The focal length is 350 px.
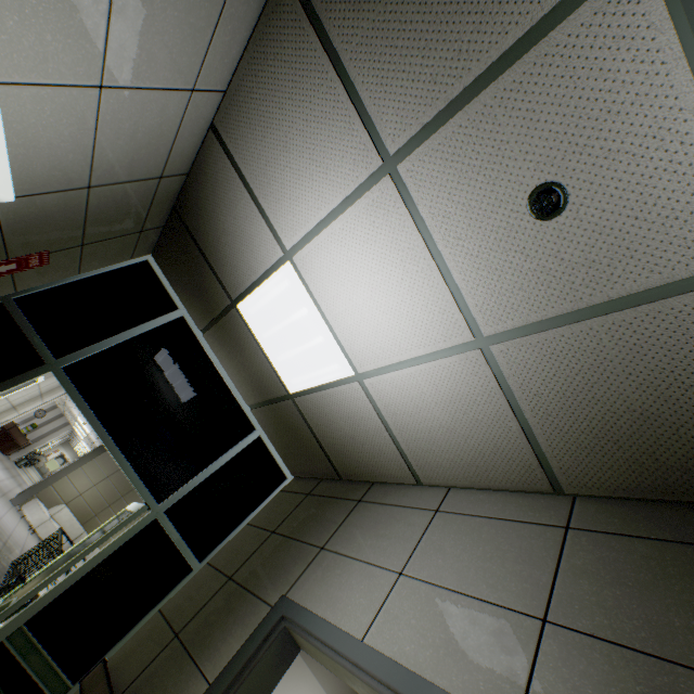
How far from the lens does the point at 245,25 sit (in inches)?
69.6

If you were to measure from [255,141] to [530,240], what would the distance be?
171 cm

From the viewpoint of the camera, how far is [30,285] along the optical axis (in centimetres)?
303

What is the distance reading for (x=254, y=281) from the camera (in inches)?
111

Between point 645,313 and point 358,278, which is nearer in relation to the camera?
point 645,313

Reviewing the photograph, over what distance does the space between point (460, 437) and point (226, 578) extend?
7.77 ft

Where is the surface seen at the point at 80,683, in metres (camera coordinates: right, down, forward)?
(-2.00, 2.53, 2.61)

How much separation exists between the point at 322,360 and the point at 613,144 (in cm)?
206

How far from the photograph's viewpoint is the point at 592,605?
1.40 meters

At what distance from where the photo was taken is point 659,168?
1133mm

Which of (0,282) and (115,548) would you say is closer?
(0,282)

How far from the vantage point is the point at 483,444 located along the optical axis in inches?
83.4

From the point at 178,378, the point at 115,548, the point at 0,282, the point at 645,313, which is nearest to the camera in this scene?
the point at 645,313

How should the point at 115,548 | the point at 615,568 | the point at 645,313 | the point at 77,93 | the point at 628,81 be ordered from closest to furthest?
1. the point at 628,81
2. the point at 645,313
3. the point at 615,568
4. the point at 77,93
5. the point at 115,548

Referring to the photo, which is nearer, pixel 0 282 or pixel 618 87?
pixel 618 87

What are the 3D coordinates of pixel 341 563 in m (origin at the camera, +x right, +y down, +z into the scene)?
(-0.04, 1.49, 2.39)

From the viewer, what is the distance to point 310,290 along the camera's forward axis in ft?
8.02

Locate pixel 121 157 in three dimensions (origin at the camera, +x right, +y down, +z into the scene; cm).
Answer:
(-141, -118, 217)

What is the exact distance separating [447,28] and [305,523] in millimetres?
3390

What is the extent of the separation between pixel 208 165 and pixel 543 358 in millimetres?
2520

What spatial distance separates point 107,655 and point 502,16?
467 cm

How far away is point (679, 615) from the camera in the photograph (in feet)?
4.06

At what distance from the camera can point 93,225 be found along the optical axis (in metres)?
2.68
